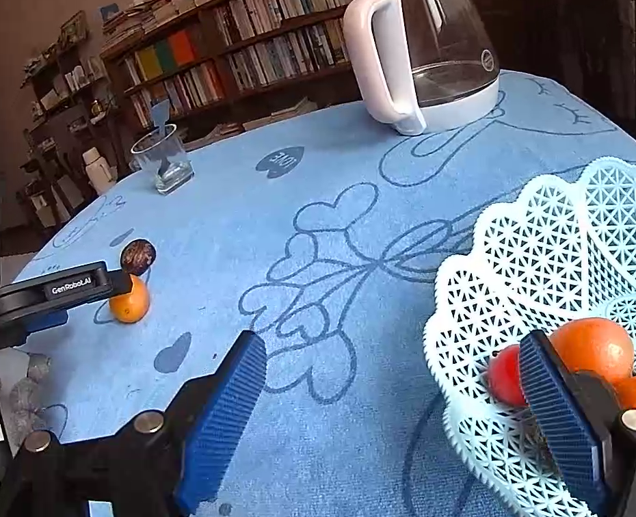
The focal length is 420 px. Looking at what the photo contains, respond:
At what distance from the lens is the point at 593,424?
6.6 cm

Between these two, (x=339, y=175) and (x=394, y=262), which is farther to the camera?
(x=339, y=175)

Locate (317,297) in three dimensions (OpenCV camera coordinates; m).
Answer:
(0.000, 0.025, 0.275)

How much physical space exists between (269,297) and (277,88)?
6.097 feet

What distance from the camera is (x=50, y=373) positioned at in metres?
0.315

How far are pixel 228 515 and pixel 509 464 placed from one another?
0.438 feet

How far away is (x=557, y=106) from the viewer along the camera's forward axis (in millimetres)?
366

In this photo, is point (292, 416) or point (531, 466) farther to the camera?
point (292, 416)

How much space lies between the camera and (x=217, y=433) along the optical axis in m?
0.087

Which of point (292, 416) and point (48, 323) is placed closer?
point (292, 416)

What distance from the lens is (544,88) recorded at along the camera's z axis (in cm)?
41.8

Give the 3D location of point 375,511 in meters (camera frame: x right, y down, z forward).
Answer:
(0.020, 0.108, 0.155)

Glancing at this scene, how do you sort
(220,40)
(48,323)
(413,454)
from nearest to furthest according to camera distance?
(413,454) < (48,323) < (220,40)

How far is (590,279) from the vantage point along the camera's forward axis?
191 millimetres

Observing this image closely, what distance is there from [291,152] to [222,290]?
0.775ft

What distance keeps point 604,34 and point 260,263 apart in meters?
1.156

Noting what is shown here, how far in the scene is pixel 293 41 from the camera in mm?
1796

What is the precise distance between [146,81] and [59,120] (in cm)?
57.0

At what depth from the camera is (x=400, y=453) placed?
0.563ft

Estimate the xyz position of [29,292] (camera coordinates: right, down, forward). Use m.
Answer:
(-0.169, 0.022, 0.201)

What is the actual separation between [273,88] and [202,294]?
72.32 inches

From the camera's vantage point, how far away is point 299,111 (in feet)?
6.601

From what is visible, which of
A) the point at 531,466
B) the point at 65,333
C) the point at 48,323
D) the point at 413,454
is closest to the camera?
the point at 531,466
